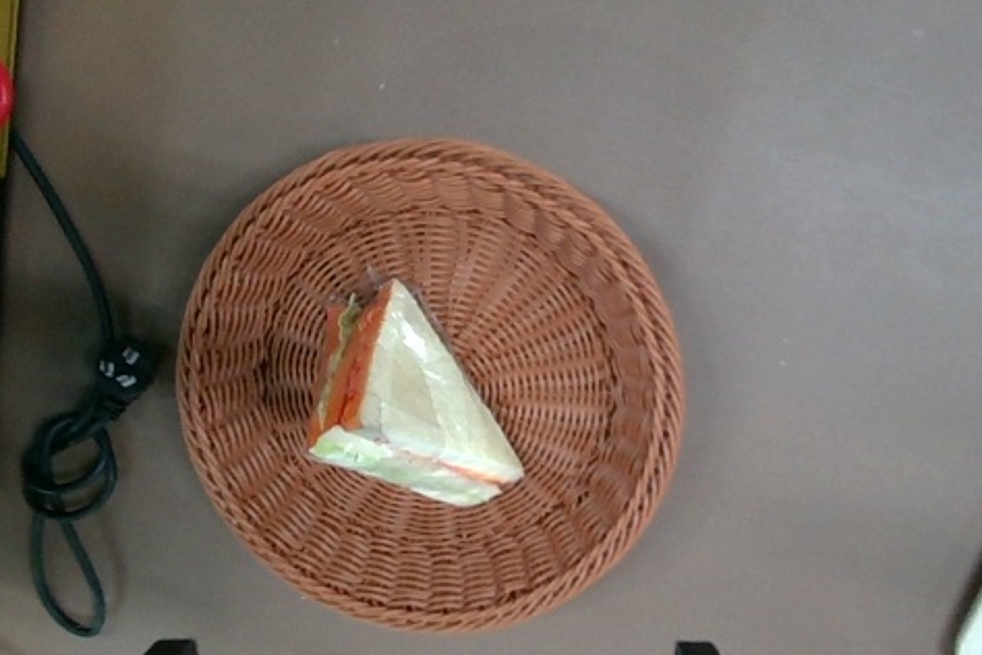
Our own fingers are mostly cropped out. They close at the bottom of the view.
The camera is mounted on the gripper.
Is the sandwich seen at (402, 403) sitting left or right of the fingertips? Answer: left
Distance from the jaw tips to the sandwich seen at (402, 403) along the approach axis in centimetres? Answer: 25.1
